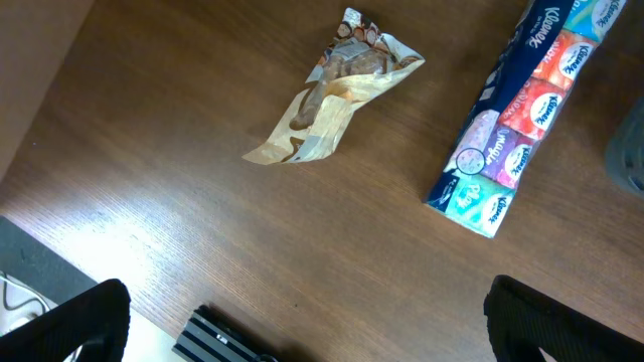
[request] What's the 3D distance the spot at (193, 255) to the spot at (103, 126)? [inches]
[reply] 9
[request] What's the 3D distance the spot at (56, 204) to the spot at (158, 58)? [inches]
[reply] 10
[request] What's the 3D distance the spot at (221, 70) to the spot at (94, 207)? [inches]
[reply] 10
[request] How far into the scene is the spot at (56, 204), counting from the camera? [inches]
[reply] 18
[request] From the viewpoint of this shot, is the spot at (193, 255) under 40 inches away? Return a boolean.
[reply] True
